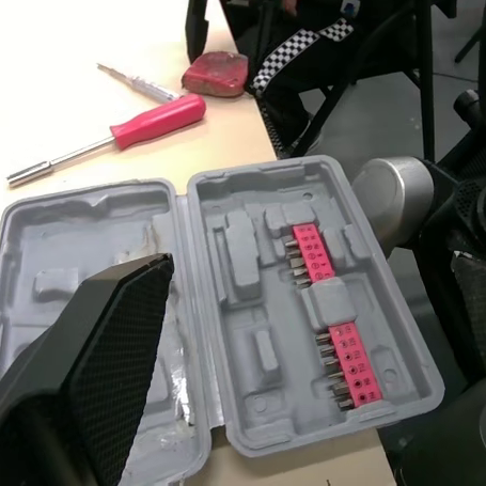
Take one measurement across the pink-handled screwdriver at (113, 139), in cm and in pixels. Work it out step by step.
Real span ≈ 17.2 cm
Edge pixels: (9, 182), (204, 103)
Span in pixels = √((204 - 9)² + (182 - 103)²) = 210 px
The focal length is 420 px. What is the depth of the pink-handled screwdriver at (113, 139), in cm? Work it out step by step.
Depth = focal length × real span / span in pixels = 420 × 17.2 / 210 = 34.4 cm
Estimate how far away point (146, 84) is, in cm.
41.1
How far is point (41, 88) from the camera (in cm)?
41.8
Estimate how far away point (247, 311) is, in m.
0.260
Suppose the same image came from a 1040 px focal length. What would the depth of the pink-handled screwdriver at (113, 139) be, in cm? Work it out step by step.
Depth = focal length × real span / span in pixels = 1040 × 17.2 / 210 = 85.2 cm
